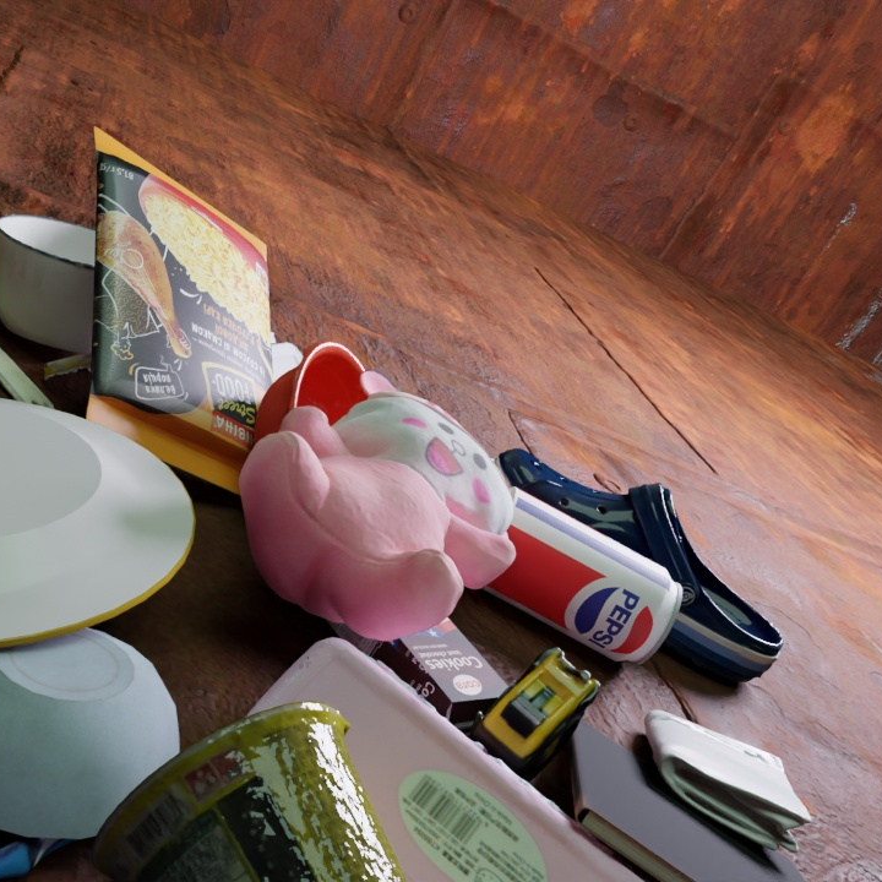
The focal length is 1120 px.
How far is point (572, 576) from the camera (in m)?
0.710
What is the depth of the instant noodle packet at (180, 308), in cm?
71.1
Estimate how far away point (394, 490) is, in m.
0.575
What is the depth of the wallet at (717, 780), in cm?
62.8
